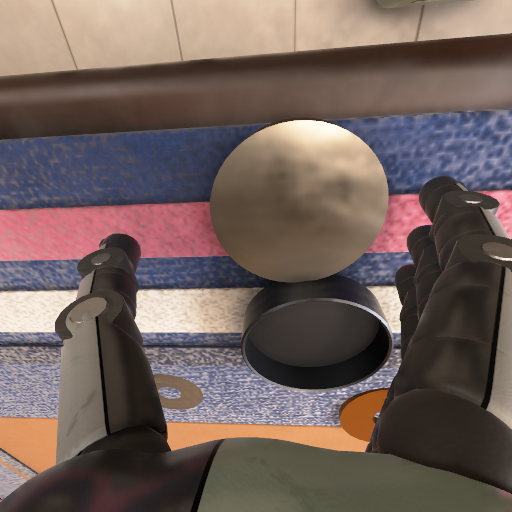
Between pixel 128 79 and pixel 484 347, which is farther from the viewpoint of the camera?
pixel 128 79

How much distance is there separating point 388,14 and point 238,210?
2.668ft

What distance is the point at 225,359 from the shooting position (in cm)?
25.3

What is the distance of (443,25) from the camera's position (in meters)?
0.655

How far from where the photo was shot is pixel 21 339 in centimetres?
26.1

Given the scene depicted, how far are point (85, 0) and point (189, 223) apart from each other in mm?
871

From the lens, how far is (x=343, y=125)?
0.139 meters

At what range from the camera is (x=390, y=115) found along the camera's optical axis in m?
0.138

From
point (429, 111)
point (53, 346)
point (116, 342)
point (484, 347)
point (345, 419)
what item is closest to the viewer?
point (484, 347)

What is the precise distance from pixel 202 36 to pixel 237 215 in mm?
771

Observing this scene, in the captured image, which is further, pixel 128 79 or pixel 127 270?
pixel 128 79

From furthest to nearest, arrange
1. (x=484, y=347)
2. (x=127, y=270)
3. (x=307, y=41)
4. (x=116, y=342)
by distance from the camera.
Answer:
(x=307, y=41) → (x=127, y=270) → (x=116, y=342) → (x=484, y=347)

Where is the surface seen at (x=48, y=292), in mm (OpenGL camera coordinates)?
(-165, -29, -214)

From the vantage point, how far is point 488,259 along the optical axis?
64 mm

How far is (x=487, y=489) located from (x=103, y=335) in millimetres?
86

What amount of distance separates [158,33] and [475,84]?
0.826 metres

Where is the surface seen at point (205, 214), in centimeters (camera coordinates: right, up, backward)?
(-3.1, 2.6, -16.6)

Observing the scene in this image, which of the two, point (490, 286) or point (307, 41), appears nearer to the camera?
point (490, 286)

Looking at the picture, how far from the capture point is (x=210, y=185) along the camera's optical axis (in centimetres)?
16.1

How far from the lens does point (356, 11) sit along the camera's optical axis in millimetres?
649

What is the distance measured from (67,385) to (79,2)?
3.190 ft

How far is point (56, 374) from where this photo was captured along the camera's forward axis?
0.966 feet

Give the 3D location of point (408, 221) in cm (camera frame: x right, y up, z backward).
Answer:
(9.1, 2.1, -16.2)
